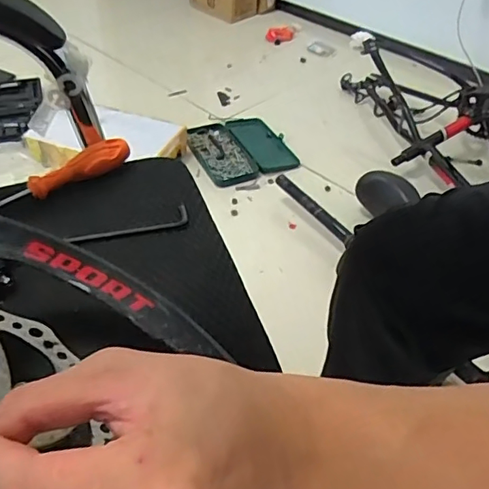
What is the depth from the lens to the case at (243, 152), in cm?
139.6
